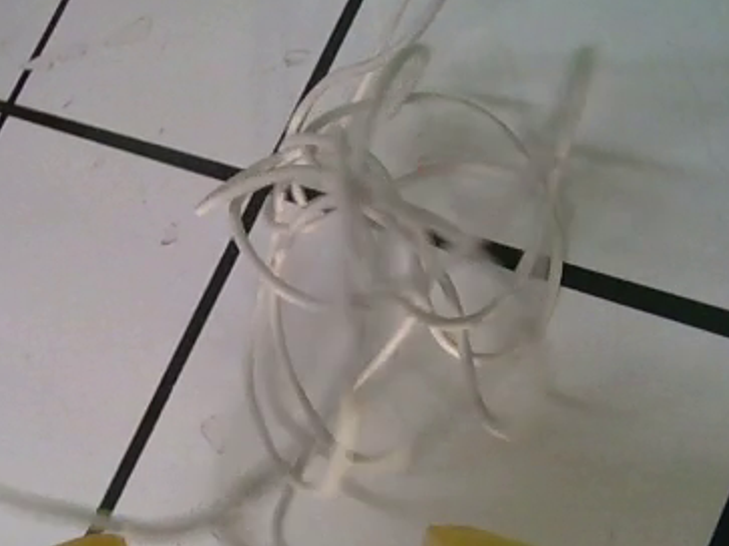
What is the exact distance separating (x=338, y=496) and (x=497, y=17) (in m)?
0.095

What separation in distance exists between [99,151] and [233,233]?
0.055 m

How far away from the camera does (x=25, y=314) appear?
0.184 metres

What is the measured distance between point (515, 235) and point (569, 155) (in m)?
0.017

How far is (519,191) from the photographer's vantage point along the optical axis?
0.468 ft

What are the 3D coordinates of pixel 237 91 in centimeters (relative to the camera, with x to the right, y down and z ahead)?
(-2.9, -4.2, 18.0)

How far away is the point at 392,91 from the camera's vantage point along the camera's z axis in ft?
0.529

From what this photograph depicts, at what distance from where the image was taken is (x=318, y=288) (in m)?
0.153

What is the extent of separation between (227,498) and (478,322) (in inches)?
2.21

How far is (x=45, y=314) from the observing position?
182 mm

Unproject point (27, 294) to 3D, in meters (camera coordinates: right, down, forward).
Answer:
(-0.083, 0.005, 0.187)

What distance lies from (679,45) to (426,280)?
0.057 metres

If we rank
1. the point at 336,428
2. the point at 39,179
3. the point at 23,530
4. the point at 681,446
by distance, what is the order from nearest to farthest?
1. the point at 681,446
2. the point at 336,428
3. the point at 23,530
4. the point at 39,179

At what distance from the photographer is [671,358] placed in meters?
0.123

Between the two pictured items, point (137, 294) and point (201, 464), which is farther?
point (137, 294)

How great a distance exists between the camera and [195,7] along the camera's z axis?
0.645 ft

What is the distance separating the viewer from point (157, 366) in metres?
0.162

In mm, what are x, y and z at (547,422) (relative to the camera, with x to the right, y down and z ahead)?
(28, 23, 127)

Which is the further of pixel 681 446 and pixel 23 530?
pixel 23 530

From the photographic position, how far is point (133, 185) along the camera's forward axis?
184mm

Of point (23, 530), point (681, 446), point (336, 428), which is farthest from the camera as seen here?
point (23, 530)

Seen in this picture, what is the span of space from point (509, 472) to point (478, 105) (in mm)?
67

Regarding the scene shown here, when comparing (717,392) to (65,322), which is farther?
(65,322)
